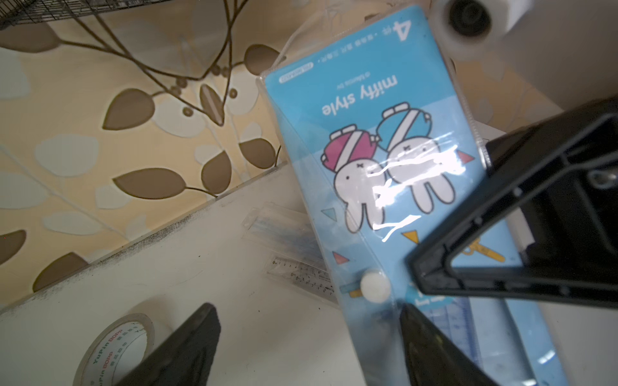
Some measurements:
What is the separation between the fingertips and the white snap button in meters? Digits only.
0.031
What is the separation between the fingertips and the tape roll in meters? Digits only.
0.375
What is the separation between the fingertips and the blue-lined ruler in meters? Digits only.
0.067
